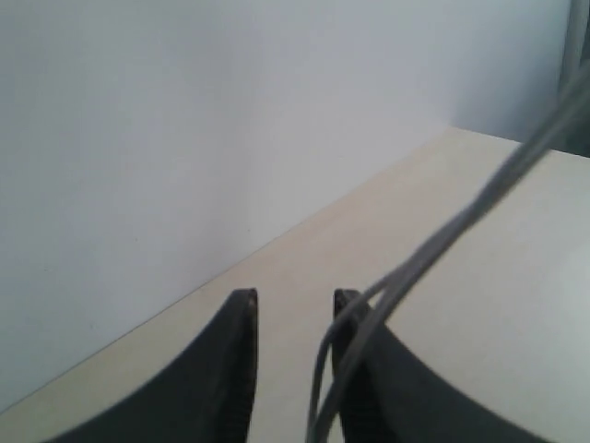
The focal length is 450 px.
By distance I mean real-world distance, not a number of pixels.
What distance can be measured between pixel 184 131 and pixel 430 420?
0.52m

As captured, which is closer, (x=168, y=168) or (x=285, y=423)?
(x=285, y=423)

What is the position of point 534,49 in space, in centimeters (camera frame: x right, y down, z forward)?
(59.7, -37.5, 113.7)

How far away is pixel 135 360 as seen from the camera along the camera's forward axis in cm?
58.4

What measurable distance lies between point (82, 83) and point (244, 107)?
20.4 centimetres

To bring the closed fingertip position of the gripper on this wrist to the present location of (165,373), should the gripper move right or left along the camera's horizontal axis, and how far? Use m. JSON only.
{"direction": "left", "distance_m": 0.023}

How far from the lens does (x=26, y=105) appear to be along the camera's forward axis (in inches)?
16.79

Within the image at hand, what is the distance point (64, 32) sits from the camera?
16.80 inches

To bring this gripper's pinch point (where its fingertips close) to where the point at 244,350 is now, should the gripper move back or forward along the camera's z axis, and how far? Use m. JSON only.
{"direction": "back", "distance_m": 0.025}

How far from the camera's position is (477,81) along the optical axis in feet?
3.28

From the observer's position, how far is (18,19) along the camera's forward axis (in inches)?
15.73

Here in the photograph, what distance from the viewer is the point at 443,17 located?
2.717ft

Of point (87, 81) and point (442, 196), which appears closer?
point (87, 81)

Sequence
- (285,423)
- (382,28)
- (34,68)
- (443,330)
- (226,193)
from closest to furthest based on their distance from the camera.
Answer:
1. (34,68)
2. (285,423)
3. (443,330)
4. (226,193)
5. (382,28)

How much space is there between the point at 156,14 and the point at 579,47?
4.190ft

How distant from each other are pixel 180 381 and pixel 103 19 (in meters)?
0.46

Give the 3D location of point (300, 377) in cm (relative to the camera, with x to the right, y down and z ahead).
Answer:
(0.9, 20.1, 52.2)

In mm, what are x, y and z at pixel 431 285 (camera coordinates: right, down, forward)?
(186, 114, 612)

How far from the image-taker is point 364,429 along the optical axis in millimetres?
80

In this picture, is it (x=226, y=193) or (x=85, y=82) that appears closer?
(x=85, y=82)

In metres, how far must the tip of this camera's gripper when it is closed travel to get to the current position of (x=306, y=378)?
0.43

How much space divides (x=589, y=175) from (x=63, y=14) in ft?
2.64

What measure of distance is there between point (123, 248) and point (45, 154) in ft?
0.49

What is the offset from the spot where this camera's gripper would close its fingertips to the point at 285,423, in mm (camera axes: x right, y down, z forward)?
(-10, 200, 358)

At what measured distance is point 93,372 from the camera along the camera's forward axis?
1.896 feet

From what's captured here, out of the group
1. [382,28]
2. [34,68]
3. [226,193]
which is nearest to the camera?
[34,68]

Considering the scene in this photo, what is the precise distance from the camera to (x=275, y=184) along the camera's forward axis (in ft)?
2.25
